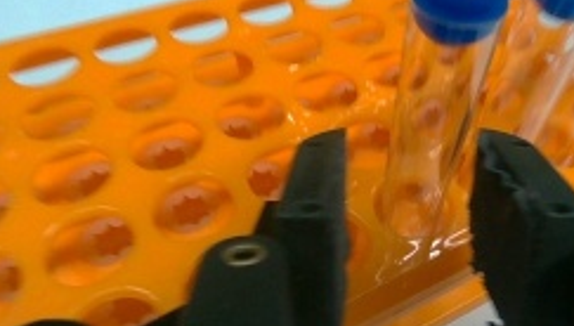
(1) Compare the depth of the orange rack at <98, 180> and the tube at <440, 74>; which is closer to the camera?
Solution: The tube
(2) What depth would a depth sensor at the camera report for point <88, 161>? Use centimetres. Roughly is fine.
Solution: 13 cm
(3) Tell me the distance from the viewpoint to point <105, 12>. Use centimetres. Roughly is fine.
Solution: 26 cm
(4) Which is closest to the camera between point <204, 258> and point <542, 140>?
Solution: Point <204, 258>
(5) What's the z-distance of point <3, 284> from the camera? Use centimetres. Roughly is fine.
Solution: 12 cm
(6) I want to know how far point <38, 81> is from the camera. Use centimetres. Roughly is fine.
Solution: 17 cm
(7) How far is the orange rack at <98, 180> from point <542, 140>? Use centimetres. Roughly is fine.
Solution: 11 cm
